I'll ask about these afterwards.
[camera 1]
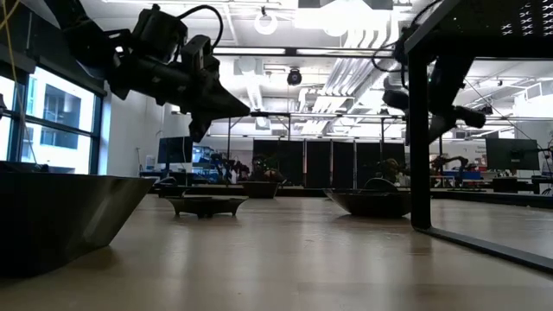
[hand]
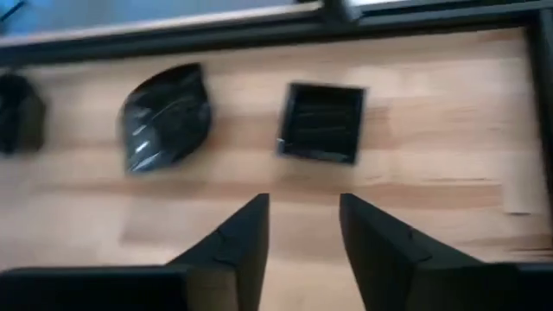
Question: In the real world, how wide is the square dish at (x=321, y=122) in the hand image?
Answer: 6.1 centimetres.

